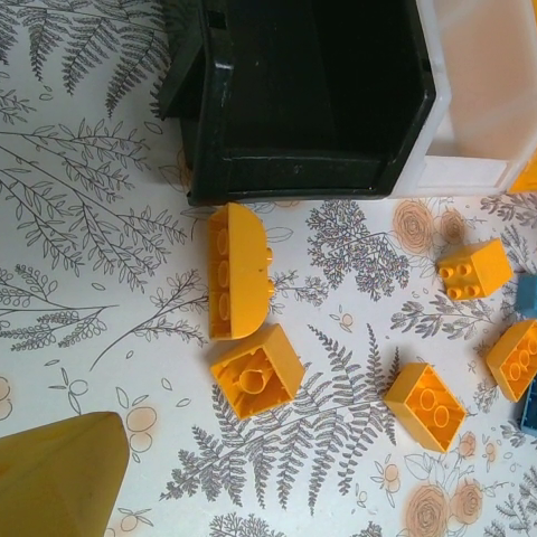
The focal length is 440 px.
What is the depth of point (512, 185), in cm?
32.8
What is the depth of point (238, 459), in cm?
22.0
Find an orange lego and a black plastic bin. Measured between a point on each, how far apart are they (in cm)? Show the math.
Orange lego: pixel (425, 407), depth ≈ 27.0 cm
Black plastic bin: pixel (301, 97), depth ≈ 27.1 cm
Offset in the image plane ≈ 20.7 cm
Depth offset = 27.1 − 27.0 = 0.1 cm
Total distance = √(offset in the image plane² + depth offset²) = √(20.7² + 0.1²) = 20.7 cm
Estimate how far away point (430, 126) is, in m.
0.238
